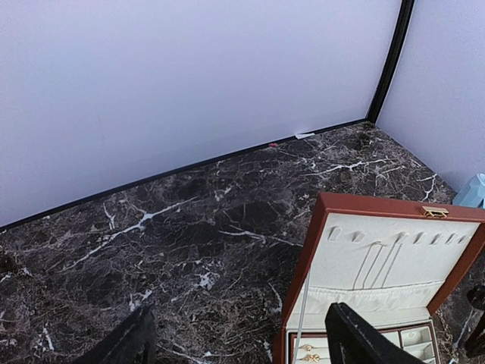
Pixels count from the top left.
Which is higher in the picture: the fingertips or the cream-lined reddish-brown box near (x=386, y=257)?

the cream-lined reddish-brown box near (x=386, y=257)

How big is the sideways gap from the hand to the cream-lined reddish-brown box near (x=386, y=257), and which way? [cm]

right by 15.6 cm

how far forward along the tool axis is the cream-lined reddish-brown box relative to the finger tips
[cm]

12.2 cm

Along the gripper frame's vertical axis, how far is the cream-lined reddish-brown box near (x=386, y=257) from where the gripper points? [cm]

down by 8.1 cm

